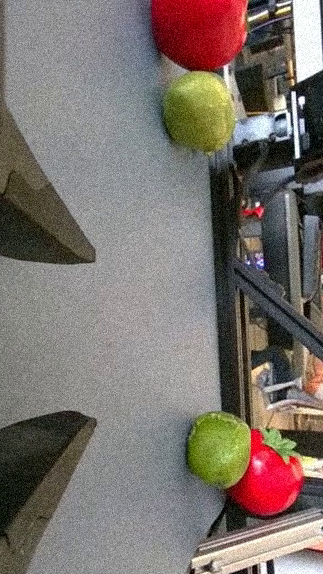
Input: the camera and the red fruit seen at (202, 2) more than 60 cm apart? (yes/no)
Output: no
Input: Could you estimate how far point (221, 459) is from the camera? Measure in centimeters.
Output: 26.9 cm
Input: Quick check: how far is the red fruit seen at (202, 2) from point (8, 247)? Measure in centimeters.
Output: 25.8 cm
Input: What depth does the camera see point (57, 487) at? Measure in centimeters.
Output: 7.6 cm
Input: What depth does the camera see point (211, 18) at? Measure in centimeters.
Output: 26.1 cm
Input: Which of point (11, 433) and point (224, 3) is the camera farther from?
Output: point (224, 3)
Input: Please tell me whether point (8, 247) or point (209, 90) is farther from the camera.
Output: point (209, 90)
